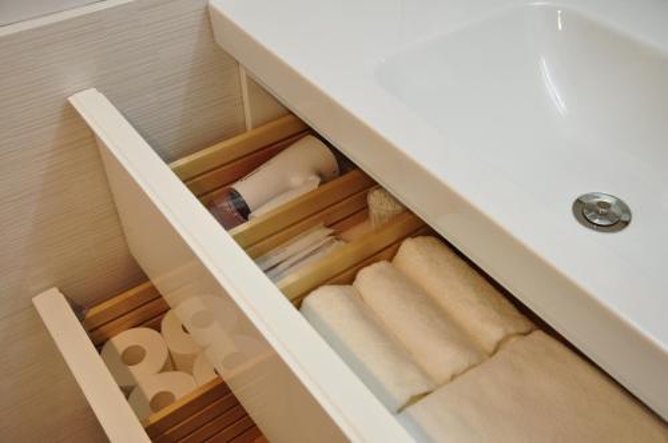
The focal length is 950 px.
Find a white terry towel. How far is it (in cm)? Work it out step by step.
Pixel: (461, 291)
Opposite edges: (402, 243), (515, 334)
Apparent span = √((515 − 402)² + (334 − 243)²) = 145 px
Physical span ≈ 20.7 cm
Distance = focal length × physical span ÷ apparent span = 950 × 20.7 ÷ 145 = 135.6 cm
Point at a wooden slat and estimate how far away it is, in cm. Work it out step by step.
Pixel: (301, 208)
Opposite edges: (235, 239), (368, 176)
Apparent span = √((368 − 235)² + (239 − 176)²) = 147 px
Physical span ≈ 22.6 cm
Distance = focal length × physical span ÷ apparent span = 950 × 22.6 ÷ 147 = 146.1 cm
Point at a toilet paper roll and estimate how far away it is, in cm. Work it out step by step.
Pixel: (135, 356)
Opposite edges: (107, 366), (166, 344)
Apparent span = √((166 − 107)² + (366 − 344)²) = 63 px
Physical span ≈ 10.9 cm
Distance = focal length × physical span ÷ apparent span = 950 × 10.9 ÷ 63 = 164.4 cm
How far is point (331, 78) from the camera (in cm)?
126.4
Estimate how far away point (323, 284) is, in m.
1.40
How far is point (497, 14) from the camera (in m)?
1.39
